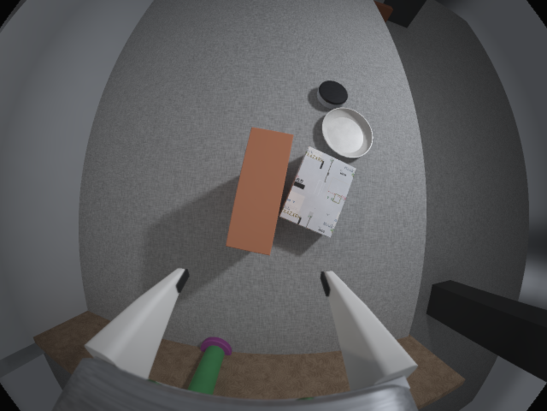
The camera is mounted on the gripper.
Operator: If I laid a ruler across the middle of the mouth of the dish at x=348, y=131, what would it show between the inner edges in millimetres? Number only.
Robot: 142
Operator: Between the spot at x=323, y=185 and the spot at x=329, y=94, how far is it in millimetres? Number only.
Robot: 263
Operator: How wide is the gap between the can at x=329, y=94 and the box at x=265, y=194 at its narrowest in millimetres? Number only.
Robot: 220
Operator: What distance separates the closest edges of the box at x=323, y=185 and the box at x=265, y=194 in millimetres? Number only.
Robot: 9
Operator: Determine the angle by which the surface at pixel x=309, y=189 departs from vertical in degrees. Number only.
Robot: 90
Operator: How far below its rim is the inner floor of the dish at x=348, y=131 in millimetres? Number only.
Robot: 22
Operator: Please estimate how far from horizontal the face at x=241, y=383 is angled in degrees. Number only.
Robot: 90
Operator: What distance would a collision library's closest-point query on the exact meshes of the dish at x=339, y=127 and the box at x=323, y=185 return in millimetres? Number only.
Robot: 32
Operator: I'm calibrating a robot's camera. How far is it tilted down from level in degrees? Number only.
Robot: 87
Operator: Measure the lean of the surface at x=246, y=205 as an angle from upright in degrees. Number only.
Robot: 90
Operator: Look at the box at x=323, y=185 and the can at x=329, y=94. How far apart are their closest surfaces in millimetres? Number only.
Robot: 158
